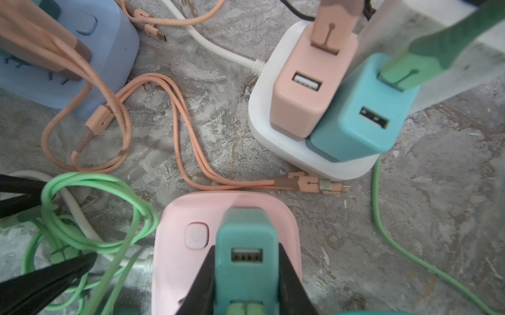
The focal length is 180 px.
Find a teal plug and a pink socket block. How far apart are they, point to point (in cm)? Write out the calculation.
Teal plug: pixel (246, 267), depth ≈ 6.7 cm
Pink socket block: pixel (300, 104), depth ≈ 7.7 cm
Offset in the image plane ≈ 6.6 cm
Depth offset = 7.7 - 6.7 = 1.0 cm
Total distance = √(offset in the image plane² + depth offset²) = √(6.6² + 1.0²) = 6.7 cm
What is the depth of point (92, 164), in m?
0.16
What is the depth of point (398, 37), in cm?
8.4
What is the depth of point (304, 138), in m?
0.11
